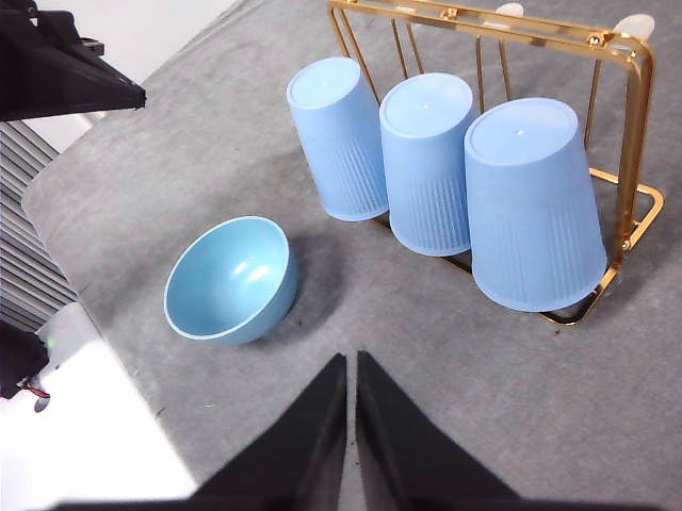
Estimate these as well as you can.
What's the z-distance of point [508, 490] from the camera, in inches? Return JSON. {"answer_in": 2.7}
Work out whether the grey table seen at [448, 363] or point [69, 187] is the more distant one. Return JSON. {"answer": "point [69, 187]"}
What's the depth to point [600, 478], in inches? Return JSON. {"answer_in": 10.9}
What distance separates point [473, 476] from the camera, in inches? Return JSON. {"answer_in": 2.8}
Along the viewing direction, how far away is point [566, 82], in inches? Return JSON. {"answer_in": 17.9}
